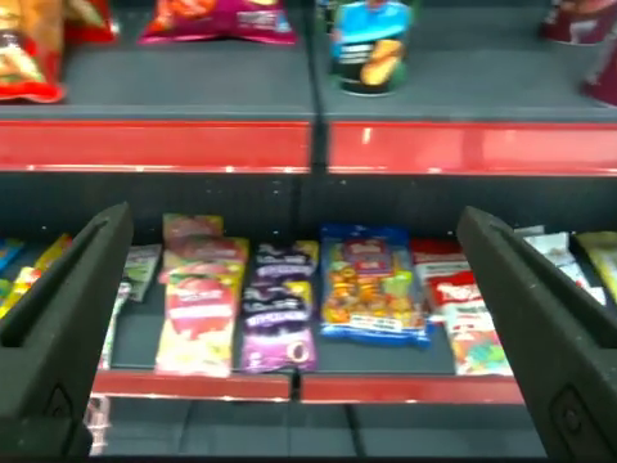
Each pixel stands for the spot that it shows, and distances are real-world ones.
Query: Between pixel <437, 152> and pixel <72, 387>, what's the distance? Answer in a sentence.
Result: In the real scene, pixel <437, 152> and pixel <72, 387> are separated by 311 mm, point to point.
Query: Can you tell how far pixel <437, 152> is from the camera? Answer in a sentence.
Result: In camera coordinates, pixel <437, 152> has a depth of 337 mm.
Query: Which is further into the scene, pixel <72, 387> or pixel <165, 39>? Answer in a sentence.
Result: Of pixel <72, 387> and pixel <165, 39>, the camera is farther from pixel <165, 39>.
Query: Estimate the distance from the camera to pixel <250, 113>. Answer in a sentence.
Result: Pixel <250, 113> is at a depth of 313 mm.
